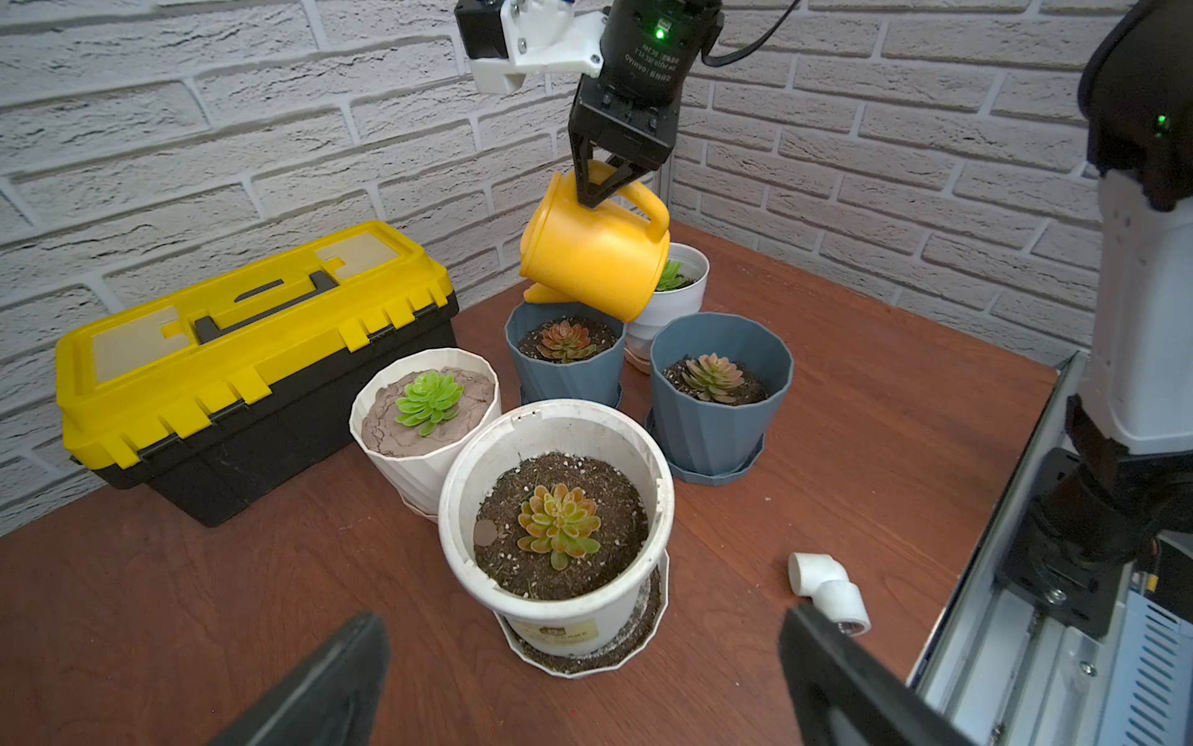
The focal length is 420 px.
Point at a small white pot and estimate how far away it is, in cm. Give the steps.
Position in the image: (416, 475)
Endpoints: (384, 476), (462, 350)
Span in the image = √((462 - 384)² + (476 - 350)²) = 148 px
True span ≈ 14.2 cm
Distance = focal length × true span / span in the image = 420 × 14.2 / 148 = 40.3 cm
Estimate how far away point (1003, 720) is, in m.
0.31
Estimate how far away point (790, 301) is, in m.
0.69
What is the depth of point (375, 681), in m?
0.09
